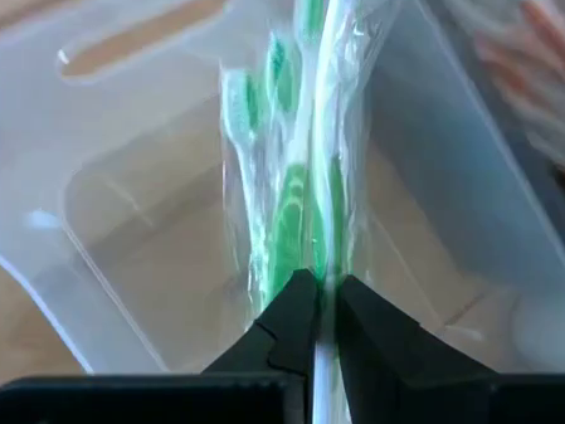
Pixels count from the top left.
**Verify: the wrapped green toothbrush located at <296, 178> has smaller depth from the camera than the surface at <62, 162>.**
yes

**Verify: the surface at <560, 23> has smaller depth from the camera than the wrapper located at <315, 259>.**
no

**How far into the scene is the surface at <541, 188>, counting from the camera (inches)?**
5.0 in

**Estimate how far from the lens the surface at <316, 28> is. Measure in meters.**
0.111 m

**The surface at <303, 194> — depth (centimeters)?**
11.9 cm

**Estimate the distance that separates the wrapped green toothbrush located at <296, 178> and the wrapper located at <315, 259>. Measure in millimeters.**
24 mm

